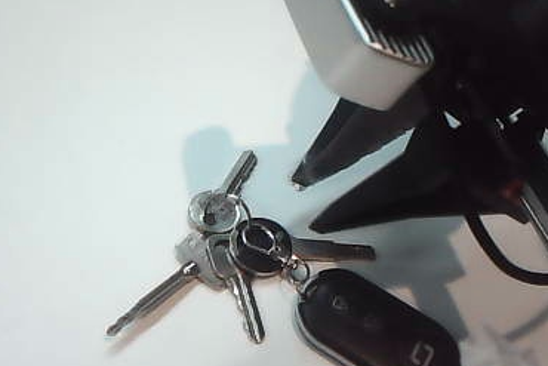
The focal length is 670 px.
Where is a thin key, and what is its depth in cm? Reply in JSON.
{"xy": [237, 282], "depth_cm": 28.2}
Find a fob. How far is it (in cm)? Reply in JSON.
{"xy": [350, 319], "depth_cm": 26.9}
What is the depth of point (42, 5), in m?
0.38
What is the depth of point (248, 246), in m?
0.28
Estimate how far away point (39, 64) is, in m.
0.35
